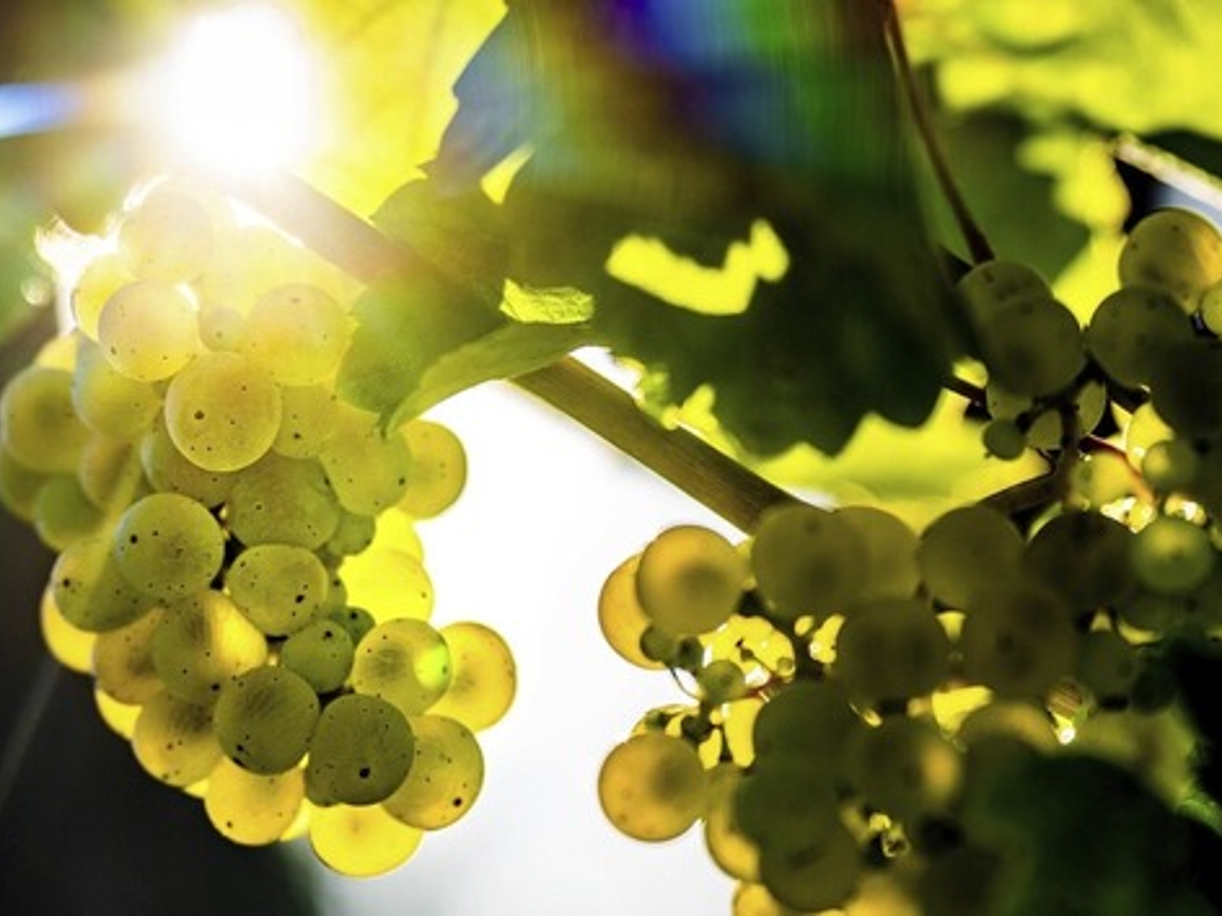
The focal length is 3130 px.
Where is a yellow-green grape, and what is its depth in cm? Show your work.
Location: (223, 410)
Edge pixels: (200, 355), (247, 464)
Apparent span = √((247 − 200)² + (464 − 355)²) = 119 px
True span ≈ 1.5 cm
Depth = focal length × true span / apparent span = 3130 × 1.5 / 119 = 39.5 cm
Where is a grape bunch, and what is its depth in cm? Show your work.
Location: (244, 542)
Edge pixels: (115, 221), (389, 868)
Apparent span = √((389 − 115)² + (868 − 221)²) = 703 px
True span ≈ 9.2 cm
Depth = focal length × true span / apparent span = 3130 × 9.2 / 703 = 41.0 cm
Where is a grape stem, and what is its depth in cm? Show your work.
Location: (544, 381)
Edge pixels: (218, 179), (762, 511)
Apparent span = √((762 − 218)² + (511 − 179)²) = 637 px
True span ≈ 7.9 cm
Depth = focal length × true span / apparent span = 3130 × 7.9 / 637 = 38.8 cm
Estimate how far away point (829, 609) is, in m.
0.363
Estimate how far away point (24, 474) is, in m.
0.455
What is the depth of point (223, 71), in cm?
40.0
